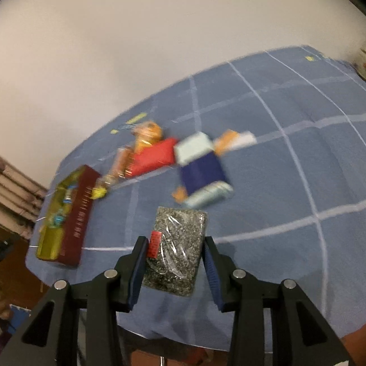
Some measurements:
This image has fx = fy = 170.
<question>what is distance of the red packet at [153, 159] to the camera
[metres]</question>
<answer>0.294 metres</answer>
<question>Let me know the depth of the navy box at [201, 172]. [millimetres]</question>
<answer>222 millimetres</answer>
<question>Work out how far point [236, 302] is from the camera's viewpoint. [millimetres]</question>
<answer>60 millimetres</answer>
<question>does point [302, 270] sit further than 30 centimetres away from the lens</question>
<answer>No</answer>
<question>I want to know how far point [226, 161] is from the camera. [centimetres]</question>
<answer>23.0 centimetres</answer>
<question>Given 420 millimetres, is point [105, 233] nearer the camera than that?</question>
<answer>Yes</answer>
